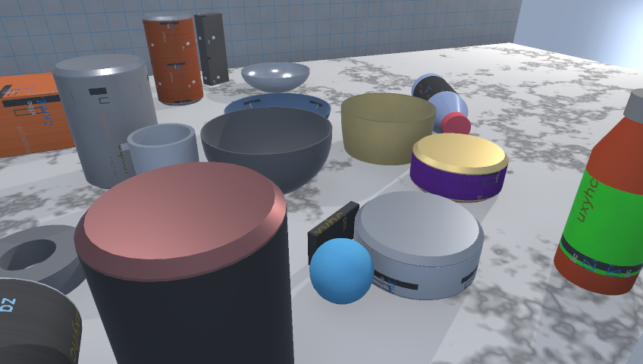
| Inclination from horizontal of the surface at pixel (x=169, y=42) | 90 degrees |
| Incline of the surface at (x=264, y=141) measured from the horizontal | 58 degrees |
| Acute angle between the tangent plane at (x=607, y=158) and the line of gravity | 22 degrees |
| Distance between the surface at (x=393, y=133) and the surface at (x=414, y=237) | 168 mm |
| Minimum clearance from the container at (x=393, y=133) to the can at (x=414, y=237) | 105 mm |
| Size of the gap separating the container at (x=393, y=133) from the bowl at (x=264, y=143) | 42 mm |
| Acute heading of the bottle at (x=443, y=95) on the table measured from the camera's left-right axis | 89 degrees |
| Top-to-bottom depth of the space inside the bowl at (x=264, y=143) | 52 mm |
